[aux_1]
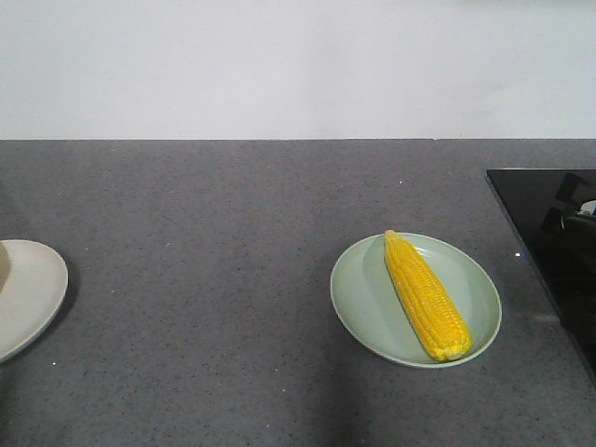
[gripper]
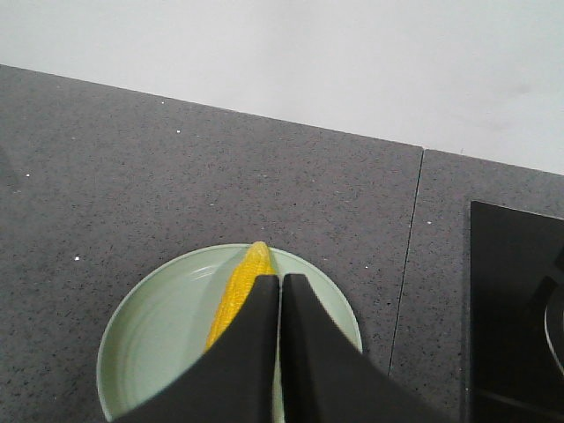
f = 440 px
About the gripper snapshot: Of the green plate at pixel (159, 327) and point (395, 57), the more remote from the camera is point (395, 57).
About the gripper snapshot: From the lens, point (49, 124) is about 620 millimetres away.
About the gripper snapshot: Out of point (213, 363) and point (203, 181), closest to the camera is point (213, 363).
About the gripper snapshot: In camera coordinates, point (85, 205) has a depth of 488 millimetres.
